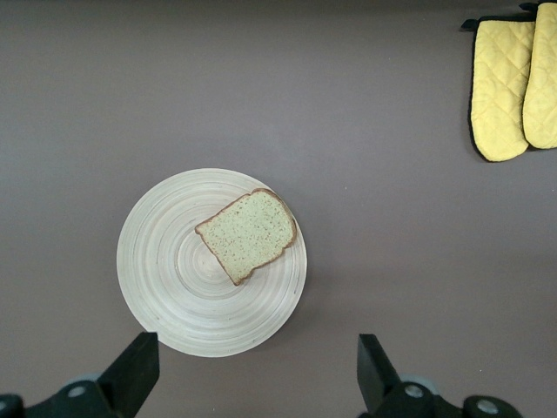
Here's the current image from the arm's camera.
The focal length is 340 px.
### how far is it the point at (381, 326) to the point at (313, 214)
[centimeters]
22.0

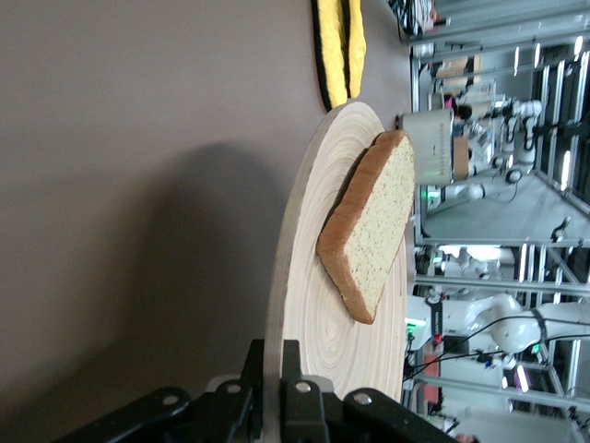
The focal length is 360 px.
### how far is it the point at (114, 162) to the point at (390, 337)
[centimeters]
26.1

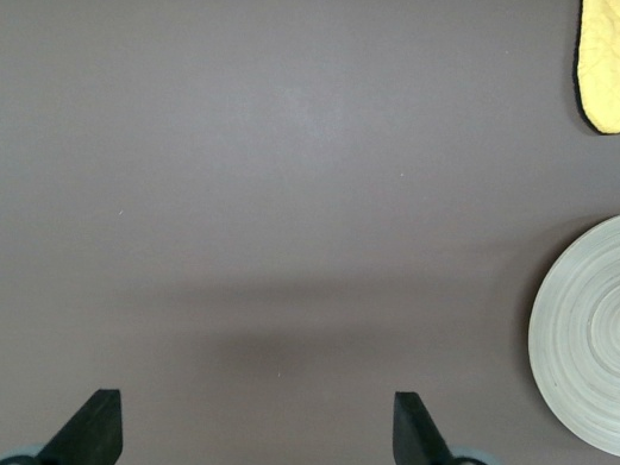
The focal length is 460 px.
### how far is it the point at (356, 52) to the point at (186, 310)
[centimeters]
37.1

